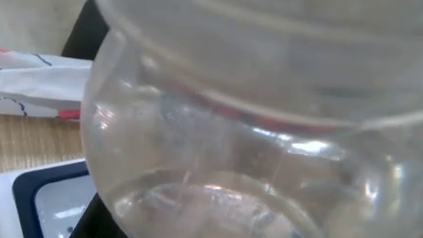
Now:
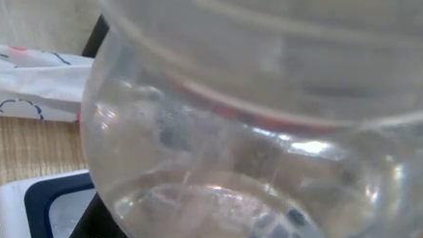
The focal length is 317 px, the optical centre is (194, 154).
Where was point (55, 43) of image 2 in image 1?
[35, 43]
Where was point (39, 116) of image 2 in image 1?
[22, 112]
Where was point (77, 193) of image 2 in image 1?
[61, 182]
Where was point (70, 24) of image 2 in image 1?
[50, 24]
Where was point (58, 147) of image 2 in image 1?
[41, 141]
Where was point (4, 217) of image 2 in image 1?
out of view
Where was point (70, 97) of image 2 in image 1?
[53, 95]
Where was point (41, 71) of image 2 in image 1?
[24, 72]
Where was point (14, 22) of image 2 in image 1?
out of view
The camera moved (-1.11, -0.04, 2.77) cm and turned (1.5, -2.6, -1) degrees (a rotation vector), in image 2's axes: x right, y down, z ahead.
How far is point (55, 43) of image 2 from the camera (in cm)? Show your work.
In image 1: (35, 43)
Lens distortion: small
Corrected for the turn = (35, 43) rotated by (-1.5, 2.6, 1) degrees = (56, 52)
Parallax in y = 52 − 43 = 9 px, too small to triangulate
Depth ≈ 31.3 cm
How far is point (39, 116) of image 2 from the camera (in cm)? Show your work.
In image 1: (22, 112)
Lens distortion: small
Corrected for the turn = (22, 112) rotated by (-1.5, 2.6, 1) degrees = (41, 118)
Parallax in x = 41 − 39 = 2 px, too small to triangulate
Depth ≈ 25.0 cm
